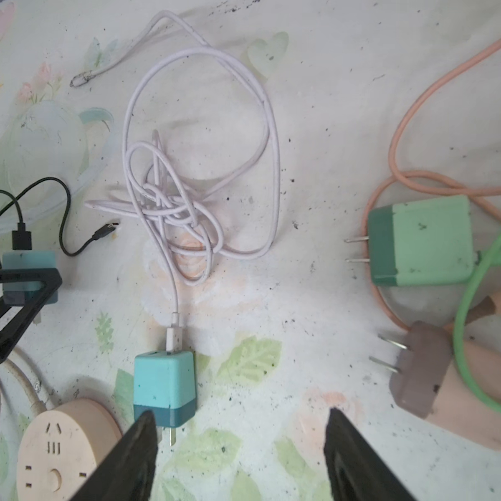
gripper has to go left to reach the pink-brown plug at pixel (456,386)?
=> Nope
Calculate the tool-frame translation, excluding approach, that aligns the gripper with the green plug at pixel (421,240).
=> Move the gripper 0.088 m right and 0.034 m up.
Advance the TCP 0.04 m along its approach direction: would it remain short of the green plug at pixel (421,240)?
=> Yep
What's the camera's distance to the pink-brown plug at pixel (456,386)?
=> I'd estimate 0.129 m.
